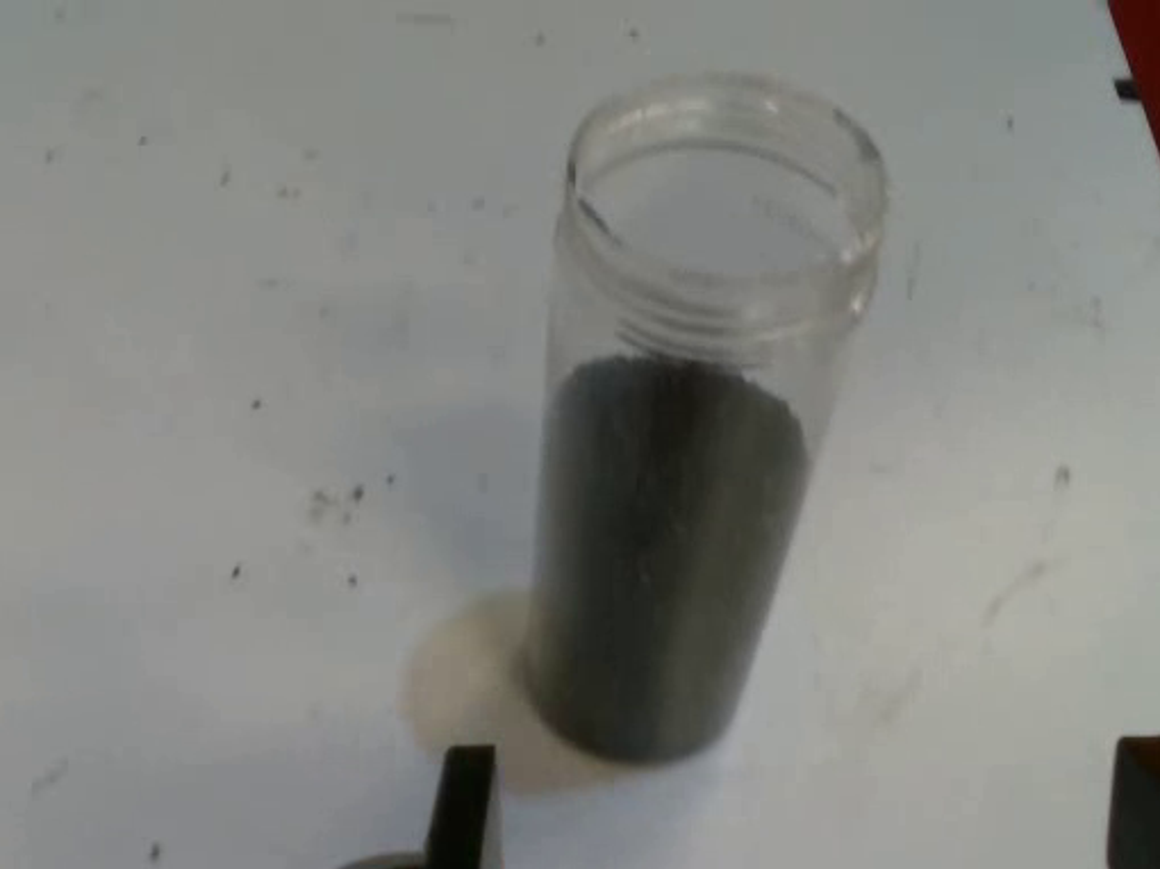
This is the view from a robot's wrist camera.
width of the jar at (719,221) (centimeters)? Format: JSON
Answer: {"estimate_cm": 5.9}
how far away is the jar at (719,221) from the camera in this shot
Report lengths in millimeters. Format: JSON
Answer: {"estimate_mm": 291}
